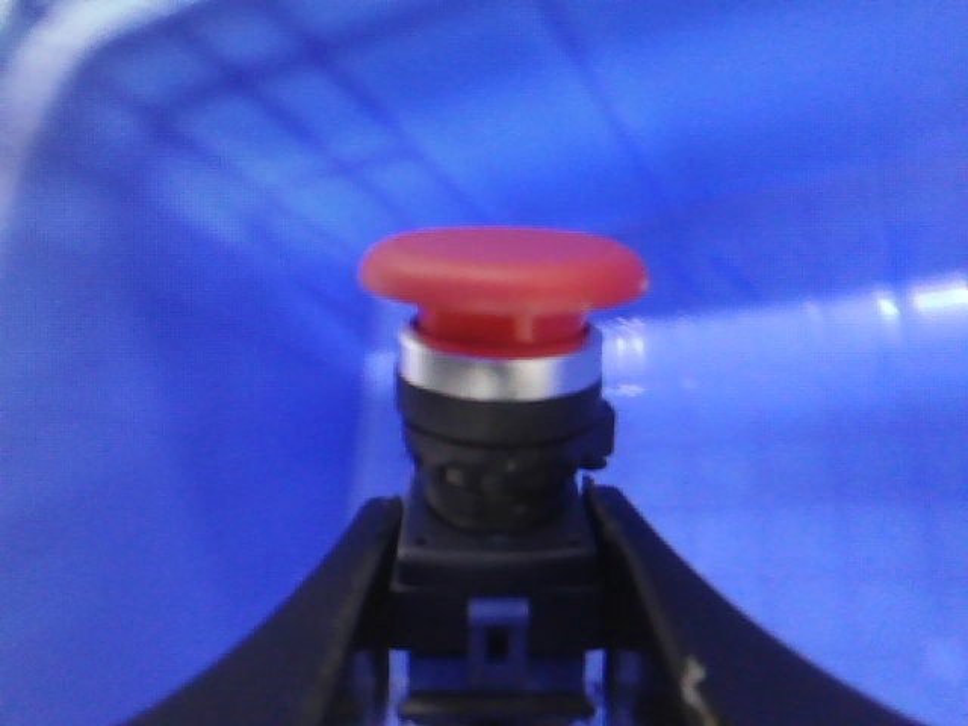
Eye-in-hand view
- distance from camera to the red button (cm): 8.4
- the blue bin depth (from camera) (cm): 24.7
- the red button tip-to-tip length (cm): 3.3
